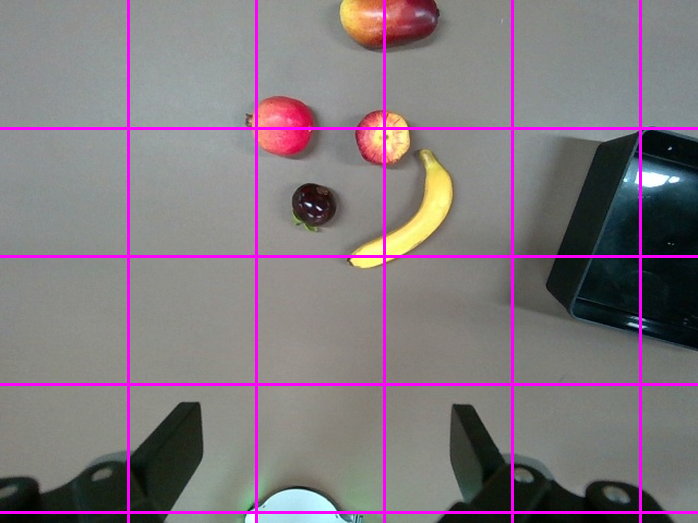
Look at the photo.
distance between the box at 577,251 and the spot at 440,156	0.224 meters.
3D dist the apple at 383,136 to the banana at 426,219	0.126 meters.
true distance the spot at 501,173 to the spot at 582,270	0.172 meters.
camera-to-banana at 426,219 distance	0.578 meters.
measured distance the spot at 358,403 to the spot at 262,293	0.237 meters.
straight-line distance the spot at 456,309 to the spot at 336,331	0.188 meters.
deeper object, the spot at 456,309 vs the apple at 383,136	The spot at 456,309.
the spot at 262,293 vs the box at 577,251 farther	The spot at 262,293.
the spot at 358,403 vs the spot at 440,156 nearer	The spot at 440,156.
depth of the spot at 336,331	0.661 meters.
